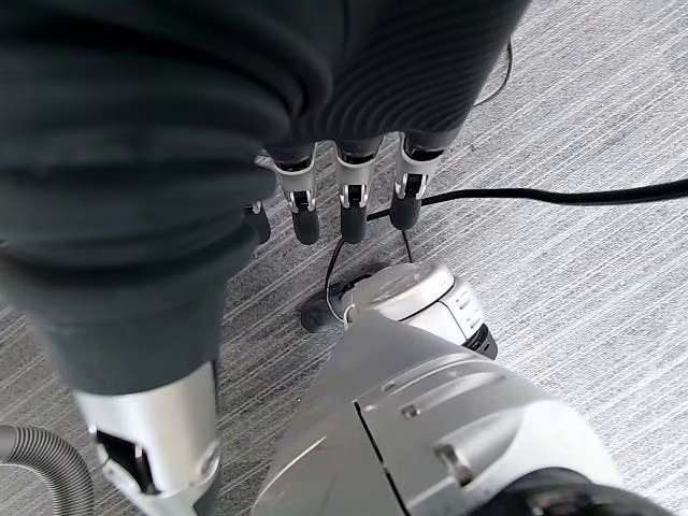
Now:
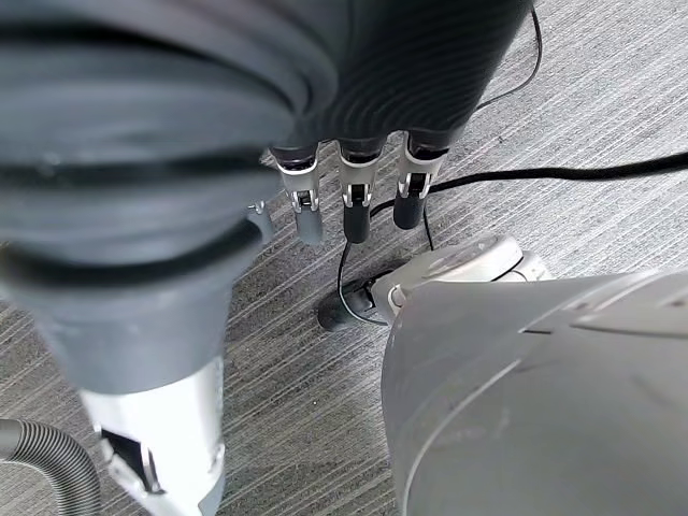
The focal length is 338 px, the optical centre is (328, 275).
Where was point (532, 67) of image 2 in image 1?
[503, 77]
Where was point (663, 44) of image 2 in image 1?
[630, 53]
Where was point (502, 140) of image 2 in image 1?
[474, 148]
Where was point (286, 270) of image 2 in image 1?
[269, 274]
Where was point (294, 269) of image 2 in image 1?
[277, 273]
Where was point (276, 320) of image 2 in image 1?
[261, 323]
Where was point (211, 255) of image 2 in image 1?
on the gripper
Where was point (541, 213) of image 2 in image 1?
[511, 218]
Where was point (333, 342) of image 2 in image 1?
[316, 342]
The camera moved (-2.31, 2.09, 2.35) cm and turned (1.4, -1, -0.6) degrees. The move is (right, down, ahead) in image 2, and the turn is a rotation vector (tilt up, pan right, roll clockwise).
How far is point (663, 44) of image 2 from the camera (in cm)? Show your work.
Match in image 1: (630, 53)
Lens distortion: too large to triangulate
Depth ≈ 50.7 cm
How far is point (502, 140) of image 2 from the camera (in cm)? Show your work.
Match in image 1: (474, 148)
Lens distortion: small
Corrected for the turn = (474, 148) rotated by (-1.4, 1, 0.6) degrees = (481, 158)
Disparity in x = 481 - 502 = -21 px
Pixels from centre = 481 - 328 = 153 px
Depth = (focal length × move right - pixels from centre × move ahead) / disparity = (338 × (-2.31) - 153 × 2.35) / (-21) = (-780.78 - 359.55) / (-21) = -1140.33 / (-21) = 54.3 cm
